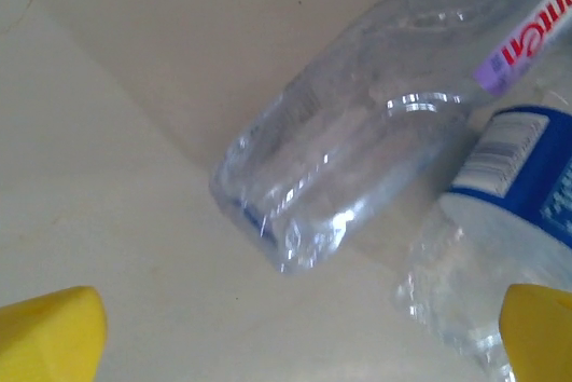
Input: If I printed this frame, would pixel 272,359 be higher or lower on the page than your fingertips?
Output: Lower.
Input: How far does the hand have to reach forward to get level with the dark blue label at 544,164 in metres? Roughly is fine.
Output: 0.05m.
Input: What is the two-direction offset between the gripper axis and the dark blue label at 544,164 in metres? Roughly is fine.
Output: Right by 0.08m / up by 0.01m.
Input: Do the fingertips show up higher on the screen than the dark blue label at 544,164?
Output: No.
